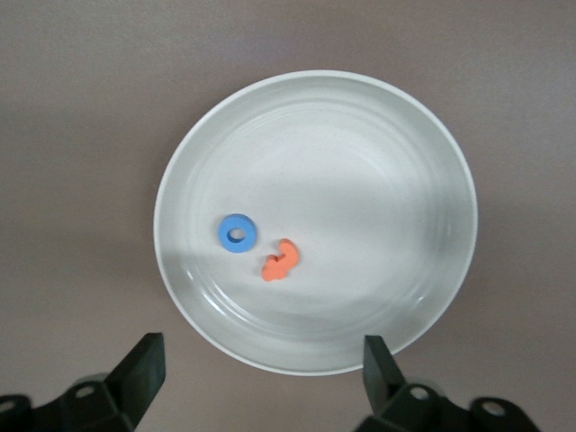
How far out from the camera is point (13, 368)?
0.27 m

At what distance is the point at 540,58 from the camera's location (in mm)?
211

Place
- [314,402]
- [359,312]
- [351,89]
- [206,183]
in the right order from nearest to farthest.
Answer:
[351,89] → [206,183] → [359,312] → [314,402]

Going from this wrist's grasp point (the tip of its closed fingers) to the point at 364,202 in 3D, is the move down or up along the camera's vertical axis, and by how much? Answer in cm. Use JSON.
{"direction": "up", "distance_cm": 7.0}

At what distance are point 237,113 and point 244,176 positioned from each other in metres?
0.04

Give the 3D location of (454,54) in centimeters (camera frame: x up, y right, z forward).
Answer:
(9.9, 10.0, 20.9)

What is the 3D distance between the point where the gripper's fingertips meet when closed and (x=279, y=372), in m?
0.09

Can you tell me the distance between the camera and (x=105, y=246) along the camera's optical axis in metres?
0.24

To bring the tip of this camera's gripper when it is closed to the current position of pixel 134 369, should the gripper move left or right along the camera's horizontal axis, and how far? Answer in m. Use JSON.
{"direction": "left", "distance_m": 0.044}

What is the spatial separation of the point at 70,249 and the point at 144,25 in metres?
0.15

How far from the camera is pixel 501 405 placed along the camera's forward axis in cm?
9.6

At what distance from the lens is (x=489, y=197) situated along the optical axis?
0.773 ft

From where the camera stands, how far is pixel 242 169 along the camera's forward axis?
0.22 meters

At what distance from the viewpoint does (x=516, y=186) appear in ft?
0.77

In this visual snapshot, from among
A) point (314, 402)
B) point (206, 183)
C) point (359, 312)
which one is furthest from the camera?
point (314, 402)

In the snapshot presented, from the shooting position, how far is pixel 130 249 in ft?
0.79

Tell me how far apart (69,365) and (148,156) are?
17.9 centimetres

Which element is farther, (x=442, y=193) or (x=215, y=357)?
(x=215, y=357)

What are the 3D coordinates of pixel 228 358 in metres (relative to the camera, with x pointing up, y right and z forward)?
(-0.109, -0.048, 0.268)

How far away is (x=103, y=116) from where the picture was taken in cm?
21.4

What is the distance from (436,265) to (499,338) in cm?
9.6

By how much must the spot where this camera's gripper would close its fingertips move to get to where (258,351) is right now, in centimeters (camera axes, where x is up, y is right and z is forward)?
(-3.5, -1.2, 8.3)

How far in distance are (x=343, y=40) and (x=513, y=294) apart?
218 millimetres

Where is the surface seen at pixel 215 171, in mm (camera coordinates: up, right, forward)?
(29, -46, 216)

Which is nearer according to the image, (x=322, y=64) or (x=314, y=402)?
(x=322, y=64)

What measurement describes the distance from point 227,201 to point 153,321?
111mm

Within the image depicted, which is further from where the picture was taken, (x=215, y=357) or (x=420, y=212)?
(x=215, y=357)
